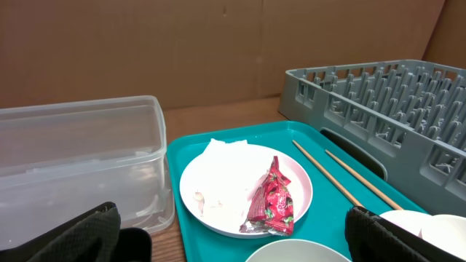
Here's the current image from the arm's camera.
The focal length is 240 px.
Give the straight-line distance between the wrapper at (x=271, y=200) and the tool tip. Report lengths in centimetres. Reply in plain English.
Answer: Measured from the fingertips, the wrapper at (x=271, y=200) is 19.2 cm away.
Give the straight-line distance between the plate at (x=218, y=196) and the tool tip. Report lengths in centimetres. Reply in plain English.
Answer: Measured from the fingertips, the plate at (x=218, y=196) is 24.5 cm away.
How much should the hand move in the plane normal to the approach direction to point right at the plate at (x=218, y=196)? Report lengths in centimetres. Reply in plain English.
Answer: To line the gripper up with the plate at (x=218, y=196) in its own frame, it should move 2.2 cm left and 15.6 cm down.
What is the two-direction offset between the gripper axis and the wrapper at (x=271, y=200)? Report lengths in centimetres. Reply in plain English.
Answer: To center the wrapper at (x=271, y=200) on the tool axis, the gripper moves 4.4 cm right and 12.2 cm down.
